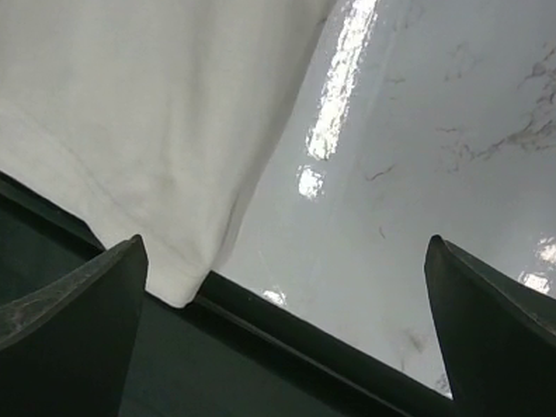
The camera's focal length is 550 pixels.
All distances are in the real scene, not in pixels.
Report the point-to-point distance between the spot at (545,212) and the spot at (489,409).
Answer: 10.4 cm
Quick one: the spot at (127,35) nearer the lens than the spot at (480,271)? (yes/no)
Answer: no
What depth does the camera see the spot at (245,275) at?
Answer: Around 25.6 cm.
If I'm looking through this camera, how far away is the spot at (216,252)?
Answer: About 25.8 cm.
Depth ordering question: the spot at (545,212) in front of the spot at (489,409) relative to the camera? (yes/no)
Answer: no
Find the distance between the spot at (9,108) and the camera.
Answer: It's 28.5 cm away.
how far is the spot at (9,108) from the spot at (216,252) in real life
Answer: About 13.6 cm.
